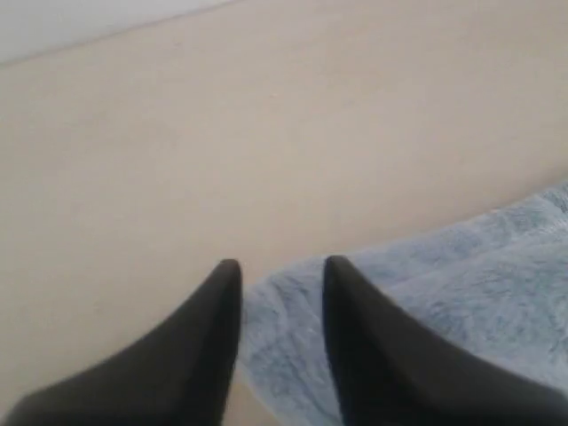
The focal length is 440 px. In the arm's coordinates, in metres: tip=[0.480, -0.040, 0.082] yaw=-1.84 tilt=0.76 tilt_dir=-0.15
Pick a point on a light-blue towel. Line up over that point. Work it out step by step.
Light-blue towel: pixel (484, 280)
Where the gripper would land: (308, 337)
Gap right in the picture ≈ 0.085 m
Gap up in the picture ≈ 0.028 m
Picture right, in the arm's axes = (cos(yaw), sin(yaw)) = (cos(-1.84), sin(-1.84)) = (-0.266, -0.964)
Picture up, in the arm's axes = (-sin(yaw), cos(yaw)) = (0.964, -0.266)
Move = gap right × picture right + gap up × picture up = 0.085 × (-0.266, -0.964) + 0.028 × (0.964, -0.266) = (0.004, -0.089) m
Target = tip + move = (0.480, -0.040) + (0.004, -0.089) = (0.484, -0.129) m
Length of the move = √(0.004² + (-0.089)²) = 0.089 m
Lined up to begin with (within 0.02 m)? 0.089 ≥ 0.02, so no
